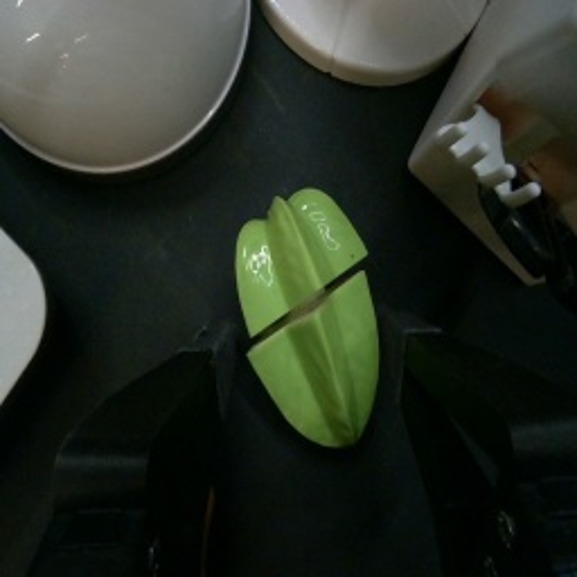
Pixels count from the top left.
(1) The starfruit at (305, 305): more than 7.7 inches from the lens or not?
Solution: no
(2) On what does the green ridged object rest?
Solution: The green ridged object rests on a dark surface.
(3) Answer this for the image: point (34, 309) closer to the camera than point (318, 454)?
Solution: yes
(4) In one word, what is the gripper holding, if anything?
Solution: Nothing
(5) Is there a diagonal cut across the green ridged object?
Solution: Yes, there is.
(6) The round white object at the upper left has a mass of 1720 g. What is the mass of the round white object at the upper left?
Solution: 1720 g
